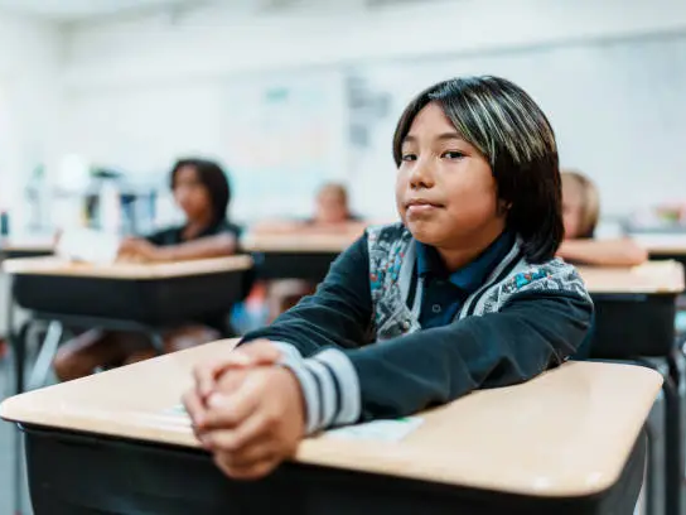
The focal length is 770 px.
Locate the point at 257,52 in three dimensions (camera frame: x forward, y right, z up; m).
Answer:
(5.87, -0.65, 1.57)

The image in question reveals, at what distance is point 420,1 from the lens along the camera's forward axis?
17.5ft

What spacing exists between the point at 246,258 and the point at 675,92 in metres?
3.31

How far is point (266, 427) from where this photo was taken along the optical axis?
0.57 meters

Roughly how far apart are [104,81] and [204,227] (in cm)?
418

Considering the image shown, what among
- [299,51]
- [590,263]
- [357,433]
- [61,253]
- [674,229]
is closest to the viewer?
[357,433]

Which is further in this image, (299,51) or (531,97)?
(299,51)

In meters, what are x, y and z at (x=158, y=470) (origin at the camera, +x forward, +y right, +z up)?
(0.70, -0.17, -0.19)

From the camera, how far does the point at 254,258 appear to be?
3.29m

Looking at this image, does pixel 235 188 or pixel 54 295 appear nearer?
pixel 54 295

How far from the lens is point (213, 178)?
9.47 ft

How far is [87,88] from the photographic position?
6600mm

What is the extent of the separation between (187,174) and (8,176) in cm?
389

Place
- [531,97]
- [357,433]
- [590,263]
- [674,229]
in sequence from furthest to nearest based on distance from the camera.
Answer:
1. [674,229]
2. [590,263]
3. [531,97]
4. [357,433]

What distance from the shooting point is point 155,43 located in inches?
247

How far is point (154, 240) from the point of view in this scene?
2.96 meters

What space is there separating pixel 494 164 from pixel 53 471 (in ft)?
2.00

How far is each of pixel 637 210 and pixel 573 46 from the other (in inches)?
44.0

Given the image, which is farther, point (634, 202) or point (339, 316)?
point (634, 202)

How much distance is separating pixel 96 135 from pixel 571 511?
6631mm

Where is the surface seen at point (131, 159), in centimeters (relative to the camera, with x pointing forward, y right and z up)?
(653, -180, 83)

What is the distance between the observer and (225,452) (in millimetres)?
578

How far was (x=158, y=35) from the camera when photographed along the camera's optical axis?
6.26m
